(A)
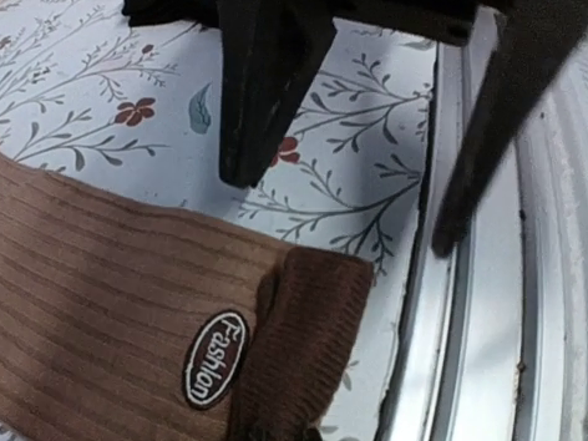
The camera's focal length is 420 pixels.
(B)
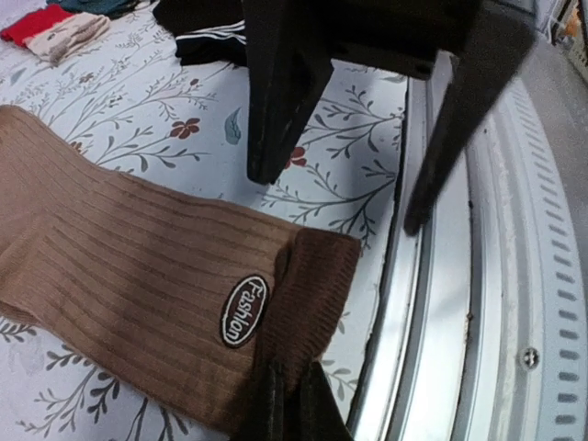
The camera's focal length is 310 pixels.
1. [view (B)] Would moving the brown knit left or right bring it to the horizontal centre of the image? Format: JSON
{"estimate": "right"}
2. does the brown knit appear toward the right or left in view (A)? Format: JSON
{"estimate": "left"}
